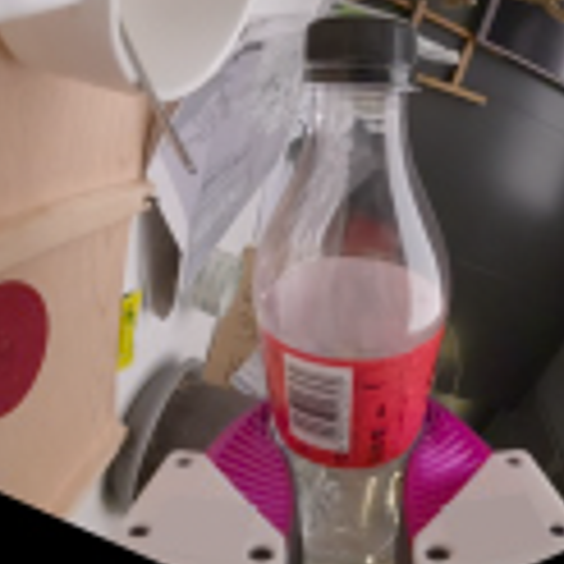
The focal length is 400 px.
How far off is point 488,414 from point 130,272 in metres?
3.346

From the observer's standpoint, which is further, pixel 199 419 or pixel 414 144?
pixel 414 144

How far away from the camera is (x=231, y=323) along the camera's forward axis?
2.416ft

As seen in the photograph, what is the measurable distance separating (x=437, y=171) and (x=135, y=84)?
7.371 ft

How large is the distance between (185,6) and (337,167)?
0.372 feet

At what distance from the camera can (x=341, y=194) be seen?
87 millimetres

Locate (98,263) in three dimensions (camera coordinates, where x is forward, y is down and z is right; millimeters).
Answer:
(276, -10, -138)

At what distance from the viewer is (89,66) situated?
9.6 centimetres

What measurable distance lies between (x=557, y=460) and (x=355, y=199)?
277.9cm

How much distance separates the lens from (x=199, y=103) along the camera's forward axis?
0.314 meters

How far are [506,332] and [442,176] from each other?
1188mm

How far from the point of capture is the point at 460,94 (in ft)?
5.958

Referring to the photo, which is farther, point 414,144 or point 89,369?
point 414,144

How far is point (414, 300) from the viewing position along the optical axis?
0.288 ft

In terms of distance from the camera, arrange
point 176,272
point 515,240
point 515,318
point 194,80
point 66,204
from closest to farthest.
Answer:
point 194,80
point 66,204
point 176,272
point 515,240
point 515,318

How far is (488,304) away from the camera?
2355mm

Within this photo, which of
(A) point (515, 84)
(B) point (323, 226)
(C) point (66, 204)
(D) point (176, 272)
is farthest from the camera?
(A) point (515, 84)

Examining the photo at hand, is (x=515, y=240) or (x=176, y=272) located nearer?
(x=176, y=272)

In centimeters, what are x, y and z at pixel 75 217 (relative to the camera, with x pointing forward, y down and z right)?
(20.3, -3.2, -11.8)

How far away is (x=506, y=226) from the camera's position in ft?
6.928

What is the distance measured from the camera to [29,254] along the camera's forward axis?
171mm

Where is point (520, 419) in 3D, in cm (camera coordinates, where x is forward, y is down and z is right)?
(254.9, 111.6, 176.0)

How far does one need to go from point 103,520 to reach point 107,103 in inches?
19.26
